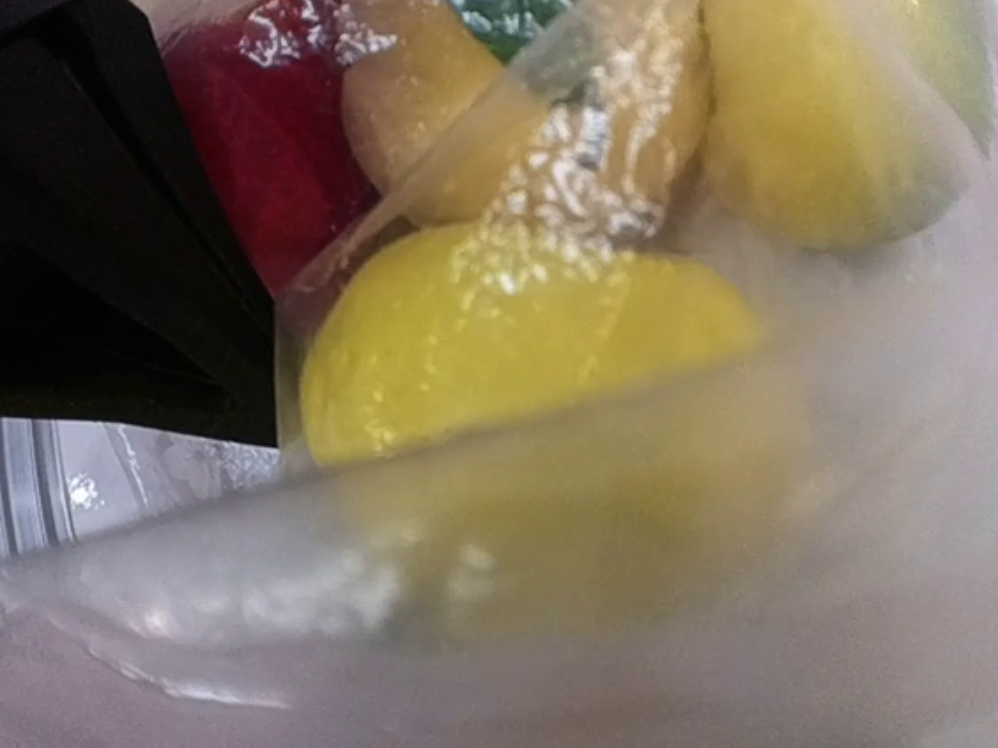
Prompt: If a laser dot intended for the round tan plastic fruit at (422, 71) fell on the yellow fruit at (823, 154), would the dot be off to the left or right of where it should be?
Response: right

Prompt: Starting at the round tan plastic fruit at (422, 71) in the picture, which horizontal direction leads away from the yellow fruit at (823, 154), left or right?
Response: left

